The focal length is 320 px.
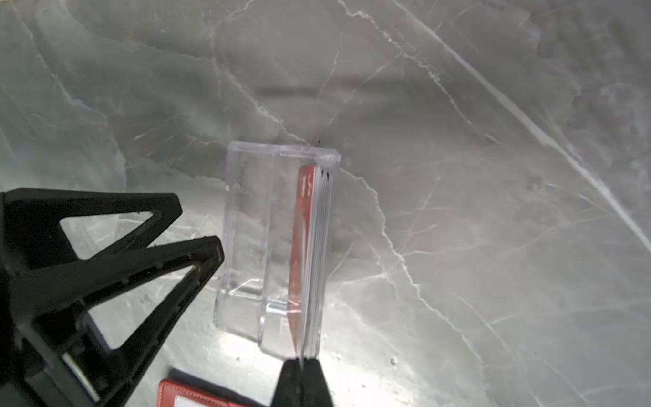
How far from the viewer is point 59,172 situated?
251mm

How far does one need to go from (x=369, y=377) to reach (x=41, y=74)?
0.341m

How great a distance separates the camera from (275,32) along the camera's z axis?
214 mm

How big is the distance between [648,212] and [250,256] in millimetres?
232

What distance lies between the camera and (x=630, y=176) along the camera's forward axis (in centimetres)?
19.1

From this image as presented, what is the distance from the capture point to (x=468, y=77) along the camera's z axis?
0.199m

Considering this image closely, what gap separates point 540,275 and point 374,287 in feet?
0.311

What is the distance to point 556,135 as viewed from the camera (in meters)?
0.194

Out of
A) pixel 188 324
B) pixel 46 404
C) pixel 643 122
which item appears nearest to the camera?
pixel 46 404

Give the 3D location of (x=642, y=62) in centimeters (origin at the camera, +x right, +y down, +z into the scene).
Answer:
(16.8, -7.1, 18.6)

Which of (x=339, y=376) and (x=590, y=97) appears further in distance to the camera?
(x=339, y=376)

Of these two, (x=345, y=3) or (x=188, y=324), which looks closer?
(x=345, y=3)

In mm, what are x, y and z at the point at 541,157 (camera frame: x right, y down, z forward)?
(122, -25, 197)

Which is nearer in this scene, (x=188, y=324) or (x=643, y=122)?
(x=643, y=122)

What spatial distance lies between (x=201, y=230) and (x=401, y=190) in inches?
5.69

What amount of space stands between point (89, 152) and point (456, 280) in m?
0.286

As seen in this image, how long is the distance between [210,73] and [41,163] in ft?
0.565

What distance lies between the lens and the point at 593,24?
0.187 metres

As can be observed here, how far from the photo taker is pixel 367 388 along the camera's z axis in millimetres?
223

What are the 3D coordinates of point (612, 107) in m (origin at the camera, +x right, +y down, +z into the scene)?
(0.155, -0.050, 0.189)

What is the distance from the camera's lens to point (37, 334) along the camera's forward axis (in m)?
0.096

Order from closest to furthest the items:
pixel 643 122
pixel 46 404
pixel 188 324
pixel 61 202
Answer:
1. pixel 46 404
2. pixel 61 202
3. pixel 643 122
4. pixel 188 324

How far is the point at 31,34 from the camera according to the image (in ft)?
0.806
